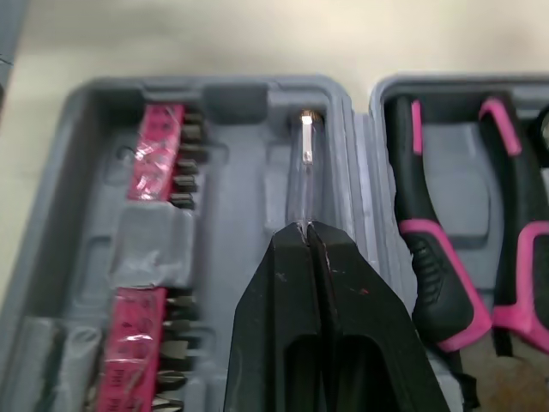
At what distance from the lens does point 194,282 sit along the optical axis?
12.0 cm

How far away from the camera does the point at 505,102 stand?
139mm

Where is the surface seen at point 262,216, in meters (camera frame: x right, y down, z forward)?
(-0.006, 0.005, 0.131)

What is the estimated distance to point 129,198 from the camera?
127 mm

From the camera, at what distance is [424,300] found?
0.111m

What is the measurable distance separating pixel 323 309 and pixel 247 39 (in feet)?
0.527

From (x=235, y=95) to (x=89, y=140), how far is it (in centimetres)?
6.6

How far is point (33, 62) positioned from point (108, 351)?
0.165m

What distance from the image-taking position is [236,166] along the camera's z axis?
0.464ft

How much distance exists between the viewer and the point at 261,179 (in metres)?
0.138

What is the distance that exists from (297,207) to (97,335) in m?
0.082

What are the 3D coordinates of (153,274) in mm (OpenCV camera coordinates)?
(-42, 24, 115)

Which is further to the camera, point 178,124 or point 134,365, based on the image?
point 178,124

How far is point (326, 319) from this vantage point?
0.199 feet

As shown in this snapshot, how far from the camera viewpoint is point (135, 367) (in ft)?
0.344

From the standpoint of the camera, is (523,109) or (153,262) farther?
(523,109)

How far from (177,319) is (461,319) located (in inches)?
3.68

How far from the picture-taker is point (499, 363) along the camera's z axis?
10.2cm

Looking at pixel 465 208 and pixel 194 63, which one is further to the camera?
pixel 194 63

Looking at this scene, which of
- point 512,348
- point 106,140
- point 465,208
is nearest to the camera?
point 512,348

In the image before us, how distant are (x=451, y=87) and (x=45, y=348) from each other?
0.184 meters

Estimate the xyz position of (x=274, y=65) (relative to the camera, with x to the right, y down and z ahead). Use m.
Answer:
(-0.001, -0.070, 0.171)

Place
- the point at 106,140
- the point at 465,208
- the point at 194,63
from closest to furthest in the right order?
the point at 465,208 < the point at 106,140 < the point at 194,63
